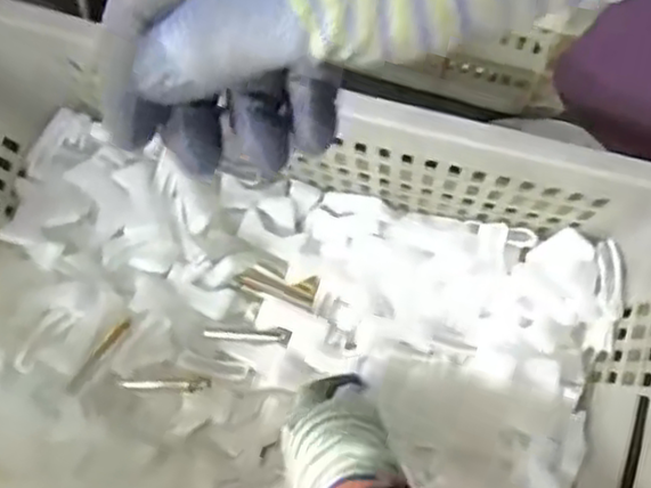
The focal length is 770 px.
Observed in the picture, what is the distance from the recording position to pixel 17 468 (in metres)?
0.616

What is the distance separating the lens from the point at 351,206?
2.222 feet

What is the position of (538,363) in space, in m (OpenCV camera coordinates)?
(0.164, 0.092, 0.590)

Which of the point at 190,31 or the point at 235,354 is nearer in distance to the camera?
the point at 190,31

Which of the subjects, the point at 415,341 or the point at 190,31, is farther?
the point at 415,341

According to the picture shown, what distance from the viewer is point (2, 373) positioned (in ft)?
2.004

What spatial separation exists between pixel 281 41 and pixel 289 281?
478 mm

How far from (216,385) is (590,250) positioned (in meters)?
0.328

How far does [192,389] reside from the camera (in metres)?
0.645

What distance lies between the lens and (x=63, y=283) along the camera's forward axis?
63.3 cm

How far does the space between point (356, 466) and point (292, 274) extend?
0.782 feet

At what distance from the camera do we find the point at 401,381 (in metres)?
0.614

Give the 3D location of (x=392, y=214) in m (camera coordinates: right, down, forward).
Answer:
(0.058, -0.025, 0.662)

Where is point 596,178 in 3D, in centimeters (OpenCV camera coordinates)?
(16.5, -4.0, 46.5)

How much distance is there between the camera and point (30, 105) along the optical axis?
618mm

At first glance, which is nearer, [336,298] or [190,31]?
[190,31]

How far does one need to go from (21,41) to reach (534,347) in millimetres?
432

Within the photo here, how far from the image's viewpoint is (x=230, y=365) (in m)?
0.660

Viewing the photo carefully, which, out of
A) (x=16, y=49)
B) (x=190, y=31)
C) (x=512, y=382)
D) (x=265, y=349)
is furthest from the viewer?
(x=265, y=349)

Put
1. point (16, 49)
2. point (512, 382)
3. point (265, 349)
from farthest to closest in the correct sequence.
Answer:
1. point (265, 349)
2. point (512, 382)
3. point (16, 49)

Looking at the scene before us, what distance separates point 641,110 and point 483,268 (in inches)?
7.20

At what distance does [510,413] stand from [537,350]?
0.053 metres

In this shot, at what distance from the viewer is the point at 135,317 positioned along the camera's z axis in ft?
2.101
